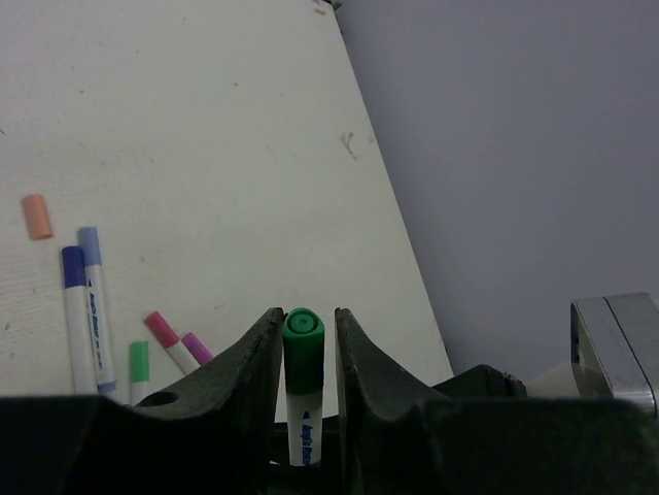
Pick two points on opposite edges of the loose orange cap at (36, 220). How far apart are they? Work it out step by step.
Physical size ≈ 3.4 cm
Edges: (30, 194), (42, 240)
Size in pixels = √((42 - 30)² + (240 - 194)²) = 48 px
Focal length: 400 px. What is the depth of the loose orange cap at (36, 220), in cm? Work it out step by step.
Depth = focal length × physical size / size in pixels = 400 × 3.4 / 48 = 28.3 cm
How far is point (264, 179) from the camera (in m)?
0.465
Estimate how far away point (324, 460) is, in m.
0.169
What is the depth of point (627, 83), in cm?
52.6
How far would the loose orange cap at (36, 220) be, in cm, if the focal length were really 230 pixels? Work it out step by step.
Depth = focal length × physical size / size in pixels = 230 × 3.4 / 48 = 16.3 cm
